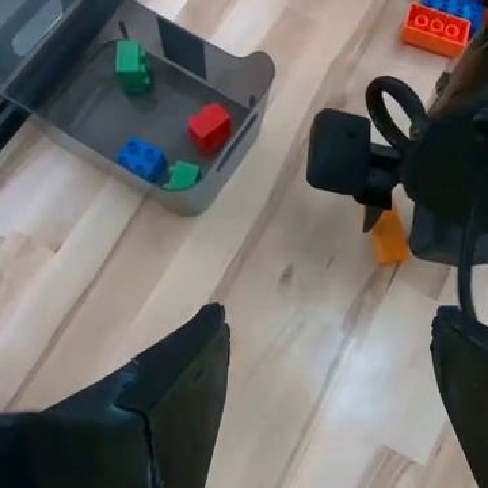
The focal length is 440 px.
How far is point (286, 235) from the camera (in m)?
0.39
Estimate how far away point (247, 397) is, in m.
0.35
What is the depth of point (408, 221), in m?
0.40
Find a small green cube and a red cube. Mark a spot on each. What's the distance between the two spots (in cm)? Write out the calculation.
Small green cube: pixel (130, 60), depth ≈ 38.2 cm
Red cube: pixel (212, 121), depth ≈ 37.5 cm
Gap in the image plane ≈ 9.2 cm
Depth gap = 38.2 − 37.5 = 0.7 cm
Distance = √(gap in the image plane² + depth gap²) = √(9.2² + 0.7²) = 9.2 cm
